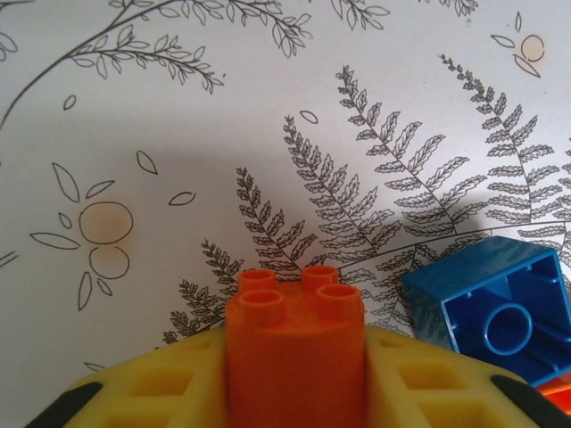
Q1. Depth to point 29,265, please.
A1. 8.5 cm

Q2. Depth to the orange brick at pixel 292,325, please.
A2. 7.1 cm

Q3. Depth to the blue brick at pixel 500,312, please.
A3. 8.6 cm

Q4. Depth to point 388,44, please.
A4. 9.2 cm

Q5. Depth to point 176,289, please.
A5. 9.1 cm

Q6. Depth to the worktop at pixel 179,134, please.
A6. 8.7 cm

